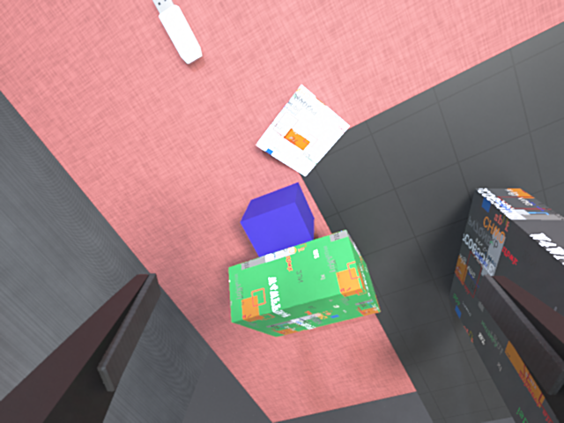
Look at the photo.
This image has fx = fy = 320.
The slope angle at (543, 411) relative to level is 90°.
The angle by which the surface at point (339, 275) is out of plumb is 34°.
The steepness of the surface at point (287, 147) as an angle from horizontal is 19°.
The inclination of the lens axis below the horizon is 63°.
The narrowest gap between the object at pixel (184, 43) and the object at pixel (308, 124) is 73 millimeters.
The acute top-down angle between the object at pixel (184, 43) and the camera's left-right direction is 64°.
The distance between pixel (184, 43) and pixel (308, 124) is 111 millimeters.
